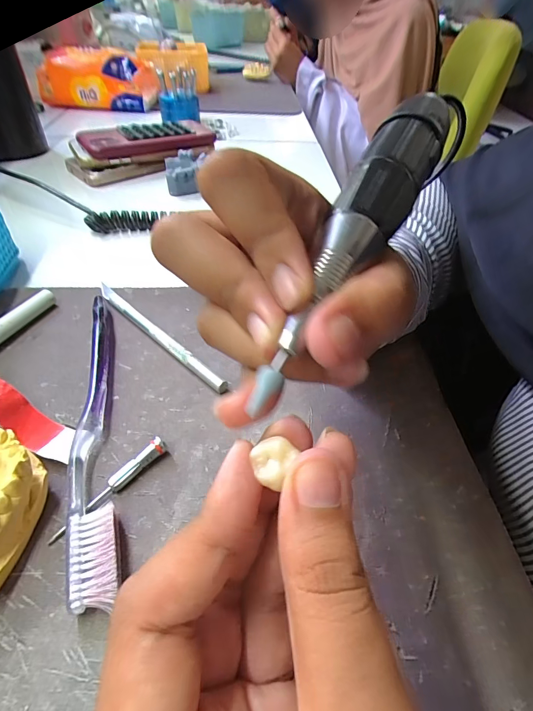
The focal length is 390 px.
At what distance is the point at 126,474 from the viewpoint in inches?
7.00

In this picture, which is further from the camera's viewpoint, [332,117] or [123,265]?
[332,117]

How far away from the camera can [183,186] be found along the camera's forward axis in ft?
1.325

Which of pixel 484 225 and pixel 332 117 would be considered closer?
pixel 484 225

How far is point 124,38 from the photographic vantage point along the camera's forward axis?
100.5 centimetres

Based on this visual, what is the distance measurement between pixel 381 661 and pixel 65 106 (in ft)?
2.571

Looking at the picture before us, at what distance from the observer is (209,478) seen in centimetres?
18.4

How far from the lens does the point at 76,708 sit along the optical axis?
12.5cm

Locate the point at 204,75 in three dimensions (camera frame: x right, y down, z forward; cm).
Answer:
(-11.5, -51.7, 71.6)

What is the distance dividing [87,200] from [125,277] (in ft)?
0.410

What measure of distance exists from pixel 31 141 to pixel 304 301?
0.526 m

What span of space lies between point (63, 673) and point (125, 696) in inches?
3.51

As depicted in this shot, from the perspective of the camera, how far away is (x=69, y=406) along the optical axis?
0.210m

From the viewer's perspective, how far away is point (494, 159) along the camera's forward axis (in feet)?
0.799

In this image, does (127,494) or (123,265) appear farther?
(123,265)

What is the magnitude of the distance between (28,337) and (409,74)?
34.78 inches

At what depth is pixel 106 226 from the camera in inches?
13.51

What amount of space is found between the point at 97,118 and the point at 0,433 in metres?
0.628

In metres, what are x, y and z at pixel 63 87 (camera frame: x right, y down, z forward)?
(-0.312, -0.412, 0.596)

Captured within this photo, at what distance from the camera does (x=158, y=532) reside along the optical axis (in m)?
0.165

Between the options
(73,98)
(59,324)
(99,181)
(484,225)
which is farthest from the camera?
(73,98)

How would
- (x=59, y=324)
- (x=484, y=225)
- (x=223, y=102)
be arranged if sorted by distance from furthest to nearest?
(x=223, y=102), (x=59, y=324), (x=484, y=225)

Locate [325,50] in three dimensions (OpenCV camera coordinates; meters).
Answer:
(0.127, -0.658, 0.836)
